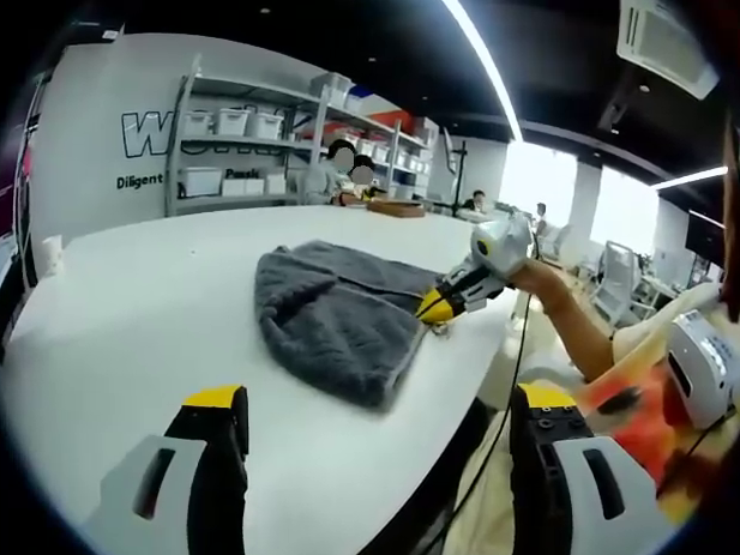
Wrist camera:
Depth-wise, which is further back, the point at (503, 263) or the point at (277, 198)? point at (277, 198)
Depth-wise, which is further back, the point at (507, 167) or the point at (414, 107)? point at (507, 167)
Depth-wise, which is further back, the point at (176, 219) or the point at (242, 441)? point at (176, 219)
